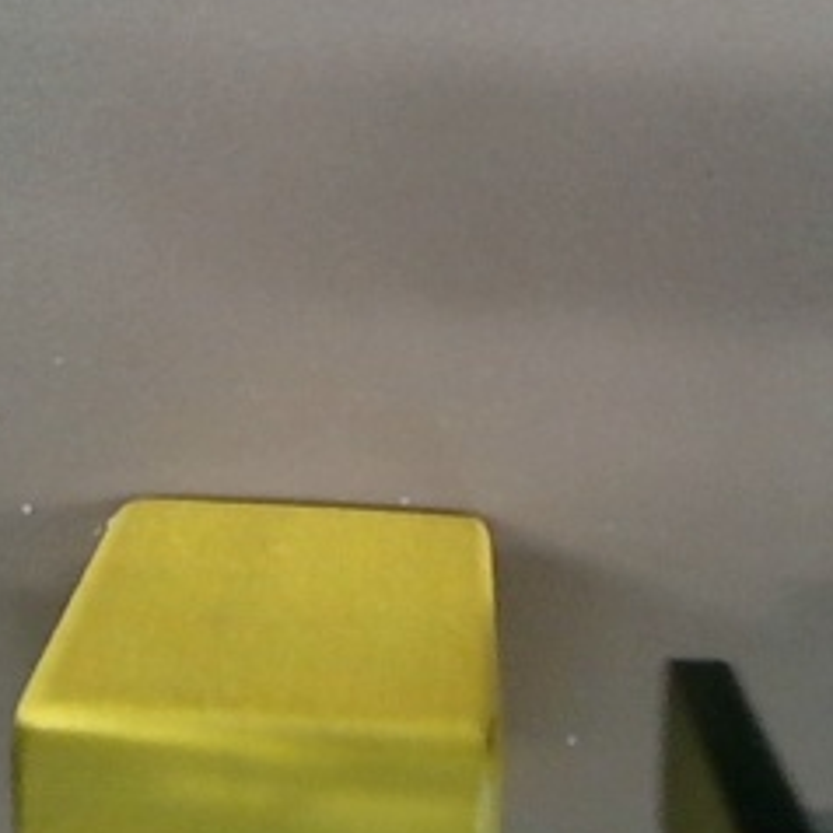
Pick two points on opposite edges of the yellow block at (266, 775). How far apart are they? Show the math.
True size ≈ 4.8 cm
Edges: (15, 775), (498, 775)
Apparent size = 498 − 15 = 483 px
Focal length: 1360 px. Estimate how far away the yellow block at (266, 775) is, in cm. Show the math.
Depth = focal length × true size ÷ apparent size = 1360 × 4.8 ÷ 483 = 13.5 cm
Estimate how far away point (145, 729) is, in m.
0.133
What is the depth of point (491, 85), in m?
0.165
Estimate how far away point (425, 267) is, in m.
0.171
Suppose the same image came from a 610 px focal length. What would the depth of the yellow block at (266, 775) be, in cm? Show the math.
Depth = focal length × true size ÷ apparent size = 610 × 4.8 ÷ 483 = 6.1 cm
